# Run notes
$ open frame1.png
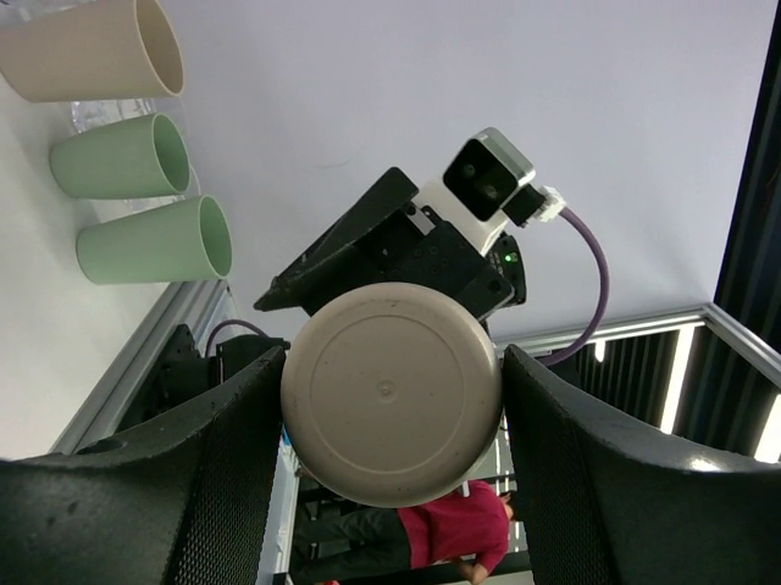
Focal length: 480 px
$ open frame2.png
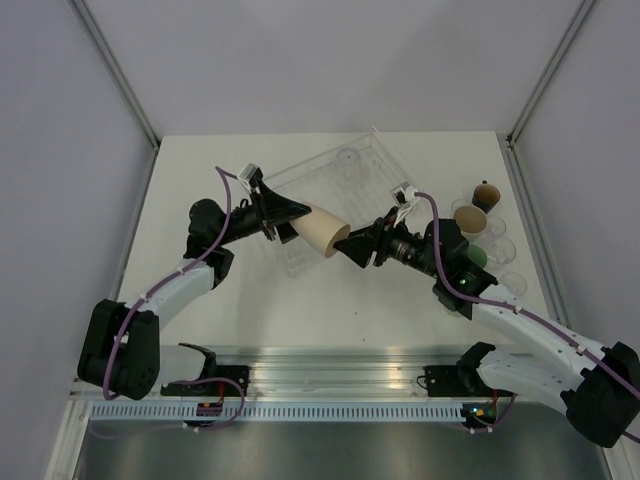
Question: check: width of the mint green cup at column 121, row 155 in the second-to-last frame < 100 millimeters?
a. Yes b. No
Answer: a

